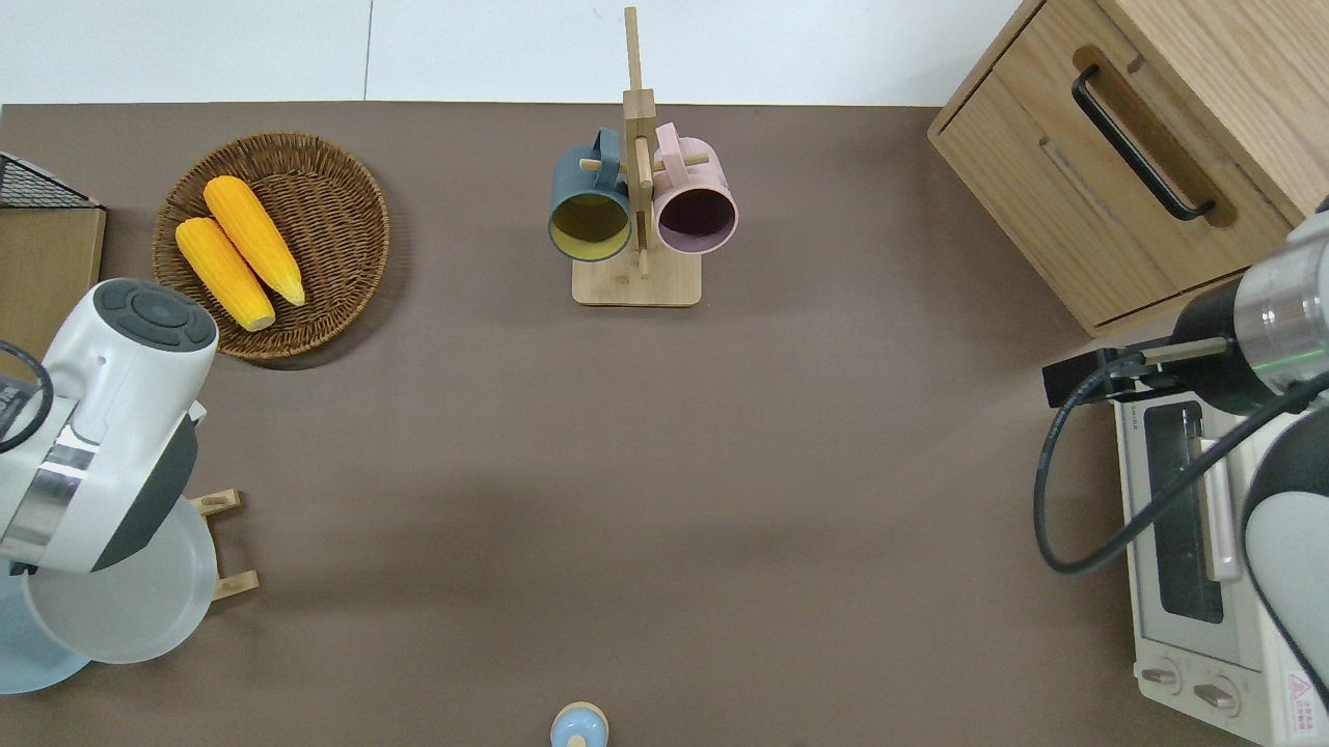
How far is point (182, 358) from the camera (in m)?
0.448
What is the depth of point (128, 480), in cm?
41.5
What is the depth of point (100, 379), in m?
0.421
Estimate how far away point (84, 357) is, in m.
0.431
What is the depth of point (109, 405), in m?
0.419
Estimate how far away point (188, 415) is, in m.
0.474
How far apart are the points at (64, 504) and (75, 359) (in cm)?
9.4
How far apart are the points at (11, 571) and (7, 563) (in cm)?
1.0
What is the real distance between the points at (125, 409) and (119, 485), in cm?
4.5
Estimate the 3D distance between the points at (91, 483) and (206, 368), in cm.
10.2
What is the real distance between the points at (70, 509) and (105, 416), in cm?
5.4
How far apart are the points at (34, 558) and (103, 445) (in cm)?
7.1
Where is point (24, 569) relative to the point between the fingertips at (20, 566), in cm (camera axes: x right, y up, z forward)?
0.9, 0.0, -0.6
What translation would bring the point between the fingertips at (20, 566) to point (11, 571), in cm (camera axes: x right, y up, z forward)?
0.5, 0.0, -1.4
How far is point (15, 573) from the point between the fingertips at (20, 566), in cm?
1.5
